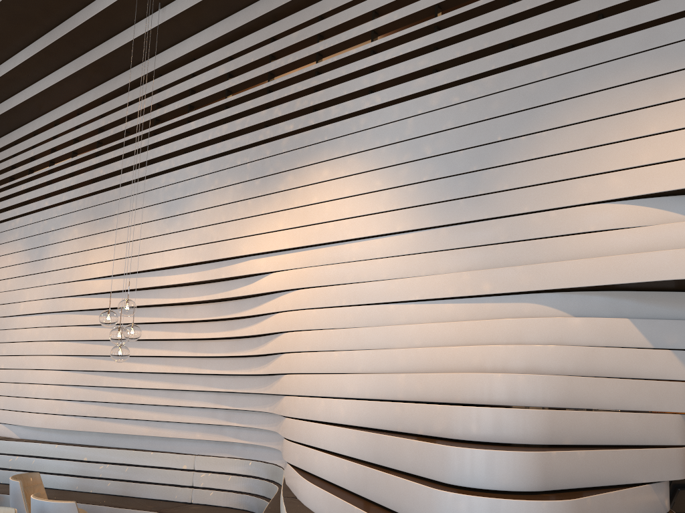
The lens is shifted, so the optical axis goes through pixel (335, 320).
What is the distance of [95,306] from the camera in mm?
6919

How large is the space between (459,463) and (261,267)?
10.4 feet

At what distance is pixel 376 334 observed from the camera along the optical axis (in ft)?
14.2

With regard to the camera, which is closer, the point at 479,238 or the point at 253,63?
the point at 479,238

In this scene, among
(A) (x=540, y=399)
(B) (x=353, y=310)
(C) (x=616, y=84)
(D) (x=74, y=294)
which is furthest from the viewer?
(D) (x=74, y=294)

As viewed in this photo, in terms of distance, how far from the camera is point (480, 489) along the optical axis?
2.64 metres

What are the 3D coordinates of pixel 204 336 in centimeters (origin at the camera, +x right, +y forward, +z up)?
(-136, 610, -17)

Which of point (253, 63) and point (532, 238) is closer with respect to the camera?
point (532, 238)

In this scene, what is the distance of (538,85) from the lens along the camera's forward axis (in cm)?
393

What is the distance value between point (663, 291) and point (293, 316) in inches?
108

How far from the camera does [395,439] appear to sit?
10.3 feet

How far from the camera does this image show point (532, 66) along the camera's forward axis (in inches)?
157

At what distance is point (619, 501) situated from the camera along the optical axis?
2.76 m

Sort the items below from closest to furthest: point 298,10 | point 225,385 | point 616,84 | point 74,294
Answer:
point 616,84 < point 298,10 < point 225,385 < point 74,294

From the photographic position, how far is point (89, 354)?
700 cm

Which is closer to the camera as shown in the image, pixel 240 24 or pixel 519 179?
pixel 519 179

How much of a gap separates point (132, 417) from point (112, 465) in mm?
644

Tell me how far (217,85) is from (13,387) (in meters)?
4.77

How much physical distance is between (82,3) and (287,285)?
13.7 feet

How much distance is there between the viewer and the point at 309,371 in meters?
4.73

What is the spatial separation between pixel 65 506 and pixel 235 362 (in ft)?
6.87

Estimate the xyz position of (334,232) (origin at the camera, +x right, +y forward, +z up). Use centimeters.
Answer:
(-1, 483, 72)

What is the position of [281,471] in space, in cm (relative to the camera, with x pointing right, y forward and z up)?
(-52, 573, -148)
